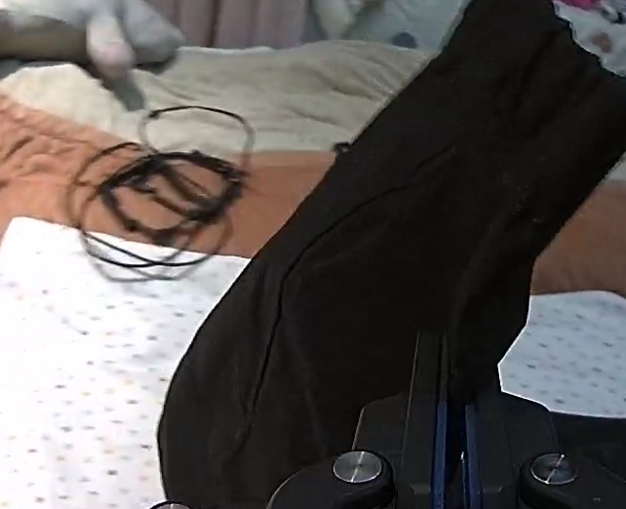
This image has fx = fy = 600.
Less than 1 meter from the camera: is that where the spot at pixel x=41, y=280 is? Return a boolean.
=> true
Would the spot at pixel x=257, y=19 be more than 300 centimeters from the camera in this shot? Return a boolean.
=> false
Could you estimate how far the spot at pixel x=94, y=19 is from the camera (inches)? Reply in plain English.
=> The depth of the spot at pixel x=94, y=19 is 35.9 inches.
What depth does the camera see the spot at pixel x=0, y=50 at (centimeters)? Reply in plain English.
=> The distance between the lens and the spot at pixel x=0, y=50 is 78.5 centimeters.
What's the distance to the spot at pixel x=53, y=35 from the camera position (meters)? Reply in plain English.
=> From where the picture was taken, the spot at pixel x=53, y=35 is about 0.849 meters away.
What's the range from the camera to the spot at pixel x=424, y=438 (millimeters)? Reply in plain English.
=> The camera is separated from the spot at pixel x=424, y=438 by 89 millimeters.
